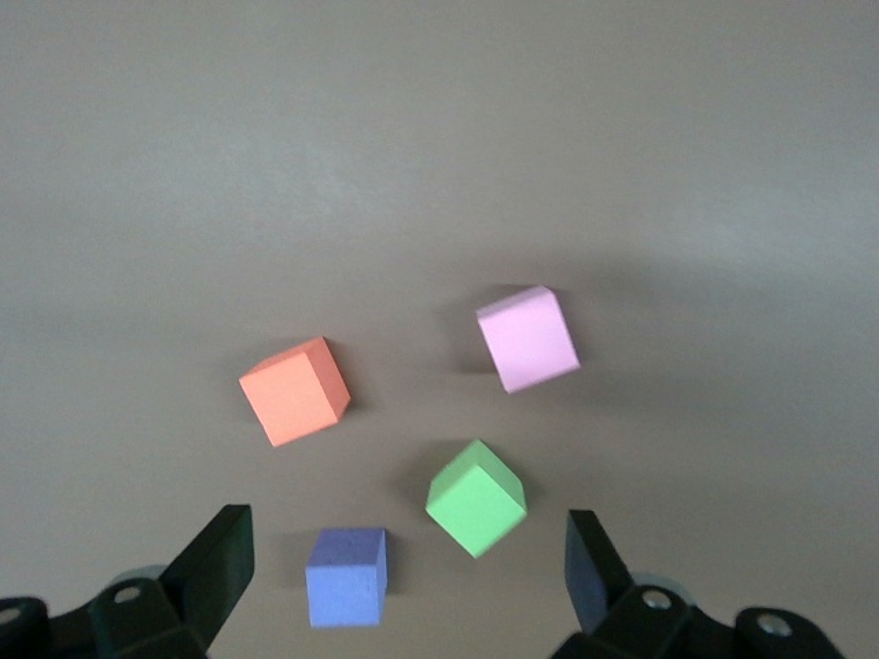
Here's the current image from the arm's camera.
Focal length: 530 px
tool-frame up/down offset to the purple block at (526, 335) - up by 4.0 cm
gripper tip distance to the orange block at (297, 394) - 28.4 cm
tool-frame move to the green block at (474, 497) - right by 3.5 cm / down by 9.6 cm / forward by 27.0 cm
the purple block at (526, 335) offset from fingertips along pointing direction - 25.0 cm
